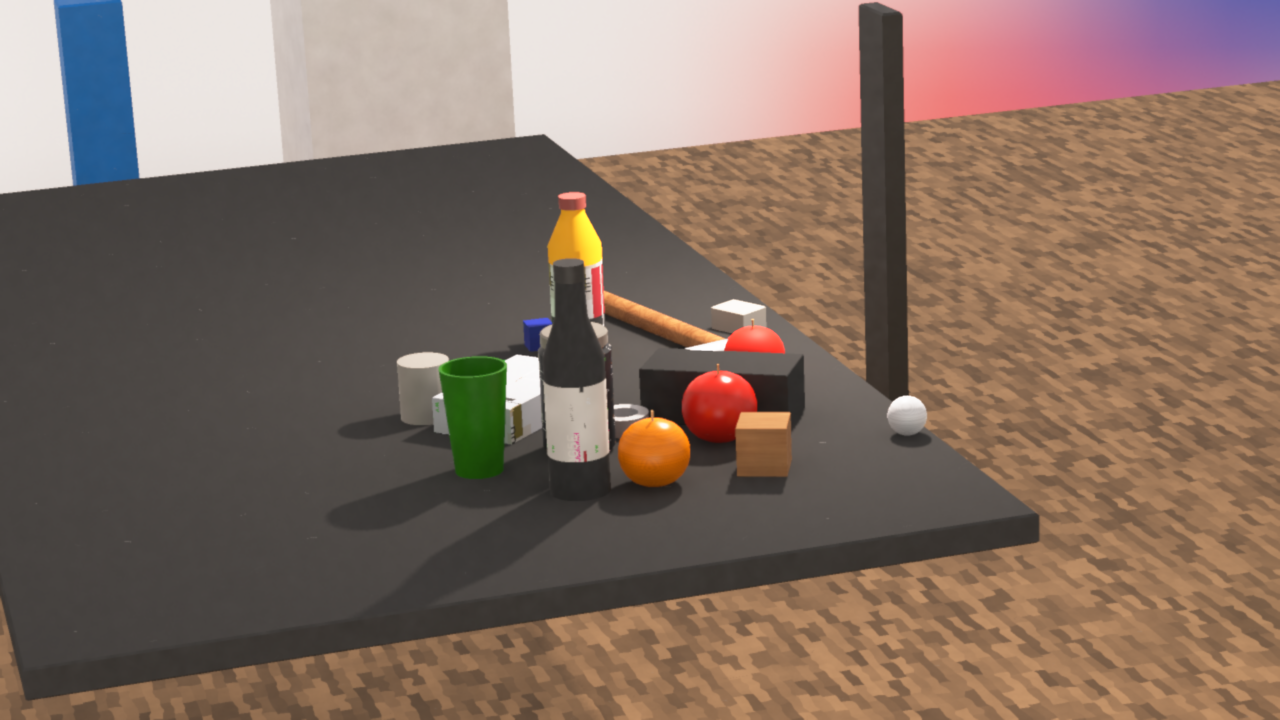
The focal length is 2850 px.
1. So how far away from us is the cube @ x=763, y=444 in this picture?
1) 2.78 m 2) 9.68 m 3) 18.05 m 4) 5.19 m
1
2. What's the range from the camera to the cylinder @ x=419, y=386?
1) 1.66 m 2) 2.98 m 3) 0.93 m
2
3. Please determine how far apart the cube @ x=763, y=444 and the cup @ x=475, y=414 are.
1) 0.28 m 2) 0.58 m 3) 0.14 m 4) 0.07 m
1
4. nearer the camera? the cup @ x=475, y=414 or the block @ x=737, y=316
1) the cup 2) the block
1
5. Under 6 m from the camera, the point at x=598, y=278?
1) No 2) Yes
2
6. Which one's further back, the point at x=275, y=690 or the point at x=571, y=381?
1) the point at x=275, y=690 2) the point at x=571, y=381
1
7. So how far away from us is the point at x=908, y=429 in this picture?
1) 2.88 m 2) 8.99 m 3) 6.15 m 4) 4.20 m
1
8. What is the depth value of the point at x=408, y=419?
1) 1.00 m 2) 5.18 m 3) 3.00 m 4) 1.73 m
3
